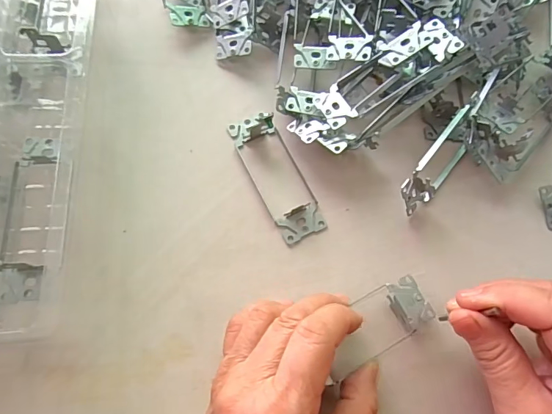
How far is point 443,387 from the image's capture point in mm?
271

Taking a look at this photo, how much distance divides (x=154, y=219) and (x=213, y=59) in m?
0.143

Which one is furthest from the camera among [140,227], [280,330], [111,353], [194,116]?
[194,116]

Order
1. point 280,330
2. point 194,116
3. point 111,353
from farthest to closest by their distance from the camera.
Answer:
point 194,116 > point 111,353 > point 280,330

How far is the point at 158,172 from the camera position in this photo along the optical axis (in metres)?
0.306

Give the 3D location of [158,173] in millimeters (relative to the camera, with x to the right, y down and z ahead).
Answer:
(-87, -25, 306)

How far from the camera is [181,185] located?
30.5 centimetres

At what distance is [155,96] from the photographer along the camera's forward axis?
0.324m

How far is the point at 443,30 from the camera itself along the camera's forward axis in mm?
290

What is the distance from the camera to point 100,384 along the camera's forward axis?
0.262 meters

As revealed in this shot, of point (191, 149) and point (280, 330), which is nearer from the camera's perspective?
point (280, 330)

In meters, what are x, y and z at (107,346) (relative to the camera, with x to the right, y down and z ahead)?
(-0.109, 0.090, 0.268)

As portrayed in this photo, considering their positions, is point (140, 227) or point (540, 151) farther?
point (540, 151)

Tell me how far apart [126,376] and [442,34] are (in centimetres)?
31.2

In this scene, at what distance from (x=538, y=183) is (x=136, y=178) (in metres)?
0.304

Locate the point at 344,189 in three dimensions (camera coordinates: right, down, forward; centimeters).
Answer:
(5.2, -1.4, 31.1)

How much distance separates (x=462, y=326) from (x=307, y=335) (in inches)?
3.53

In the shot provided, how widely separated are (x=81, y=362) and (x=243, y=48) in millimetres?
255

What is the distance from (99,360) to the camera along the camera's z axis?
0.871 ft

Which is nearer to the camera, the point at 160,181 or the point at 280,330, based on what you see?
the point at 280,330

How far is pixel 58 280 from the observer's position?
0.273 m

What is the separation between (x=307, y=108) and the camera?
0.307m

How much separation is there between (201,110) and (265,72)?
0.203 feet
